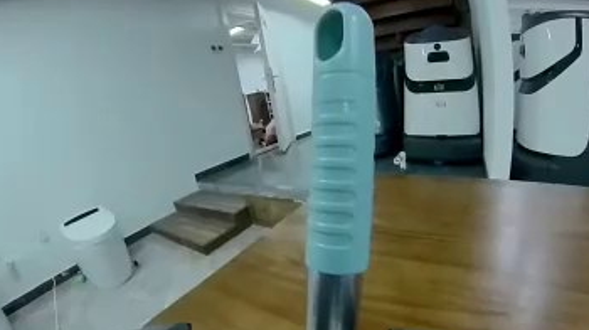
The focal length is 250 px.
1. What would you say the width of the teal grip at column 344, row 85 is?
around 0.8 inches
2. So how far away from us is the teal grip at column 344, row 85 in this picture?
around 3.0 inches
